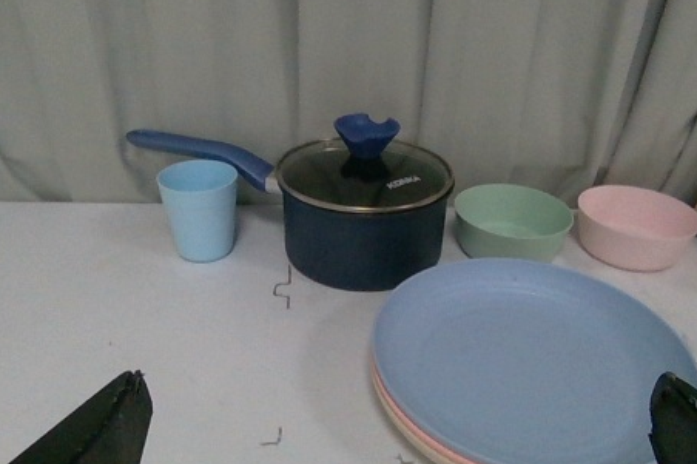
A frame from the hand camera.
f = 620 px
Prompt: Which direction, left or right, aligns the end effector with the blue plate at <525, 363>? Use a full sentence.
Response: The blue plate at <525, 363> lies to the gripper's right.

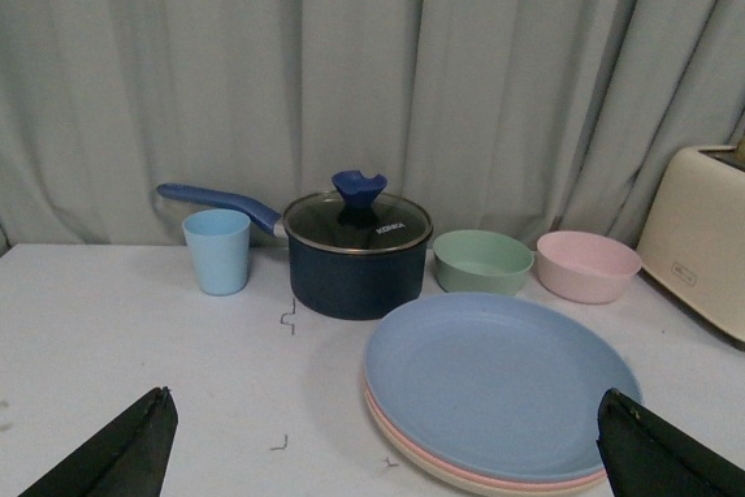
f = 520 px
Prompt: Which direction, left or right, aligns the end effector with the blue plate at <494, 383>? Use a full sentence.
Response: The blue plate at <494, 383> lies to the gripper's right.

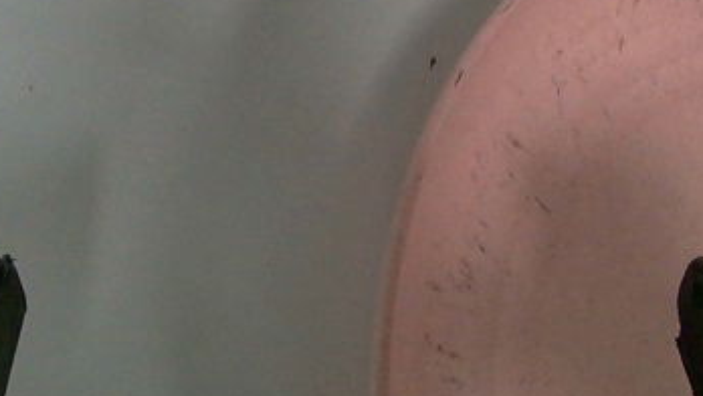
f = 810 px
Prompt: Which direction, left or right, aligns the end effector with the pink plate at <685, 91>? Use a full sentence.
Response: The pink plate at <685, 91> lies to the gripper's right.

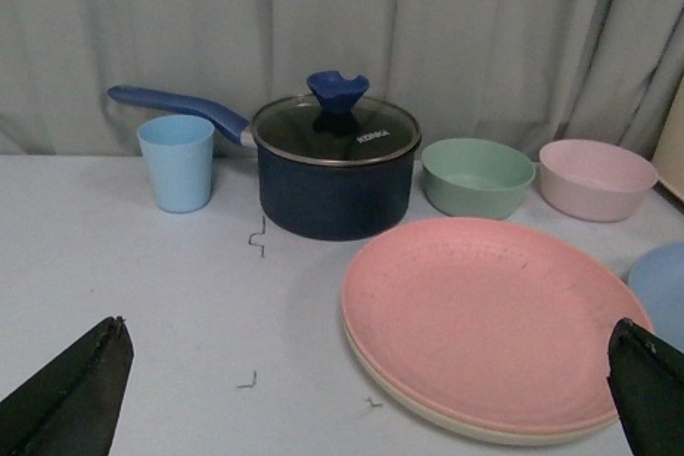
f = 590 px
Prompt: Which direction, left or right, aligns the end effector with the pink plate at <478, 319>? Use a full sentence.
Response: The pink plate at <478, 319> lies to the gripper's right.

